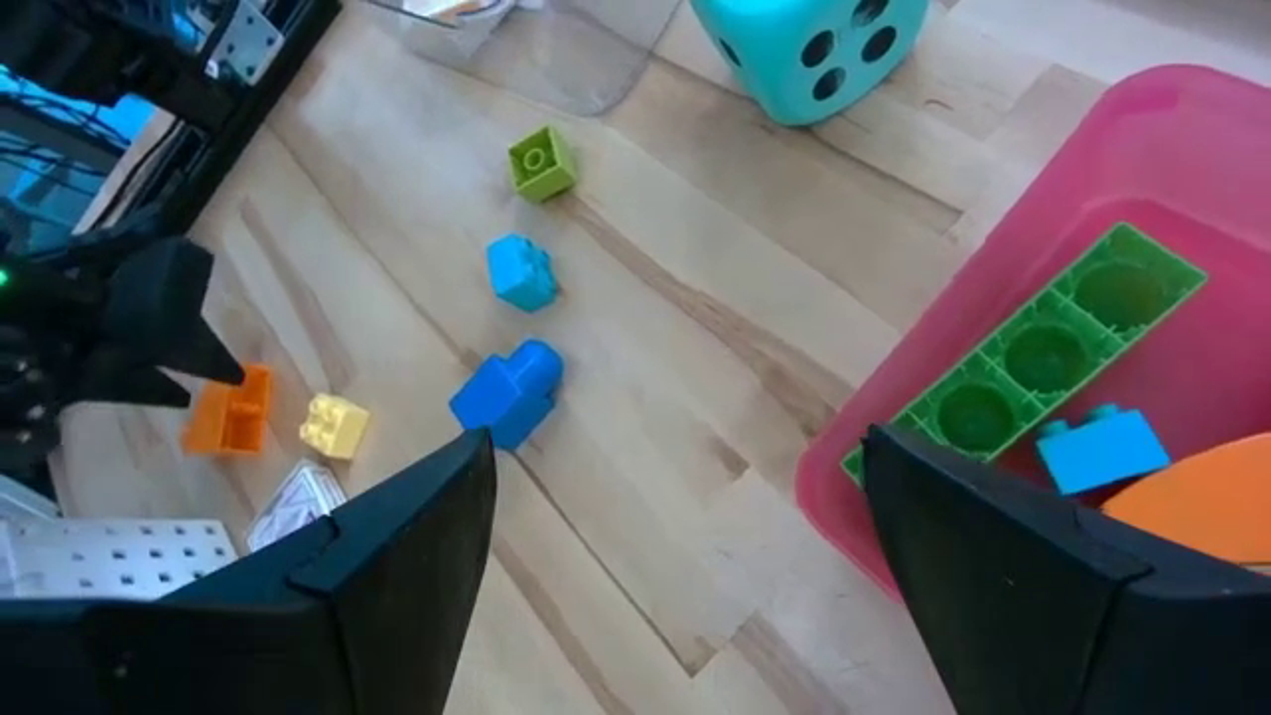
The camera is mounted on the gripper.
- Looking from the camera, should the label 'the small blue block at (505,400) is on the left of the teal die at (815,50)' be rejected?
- No.
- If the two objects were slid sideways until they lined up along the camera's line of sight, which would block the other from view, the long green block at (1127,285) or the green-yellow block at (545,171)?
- The long green block.
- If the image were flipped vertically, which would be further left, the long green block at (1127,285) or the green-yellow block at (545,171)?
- The green-yellow block.
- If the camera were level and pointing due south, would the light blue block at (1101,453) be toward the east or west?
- West.
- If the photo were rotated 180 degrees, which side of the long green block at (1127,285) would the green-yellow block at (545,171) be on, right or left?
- Right.
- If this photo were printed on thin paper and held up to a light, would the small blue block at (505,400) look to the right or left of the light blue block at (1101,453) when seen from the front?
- Left.
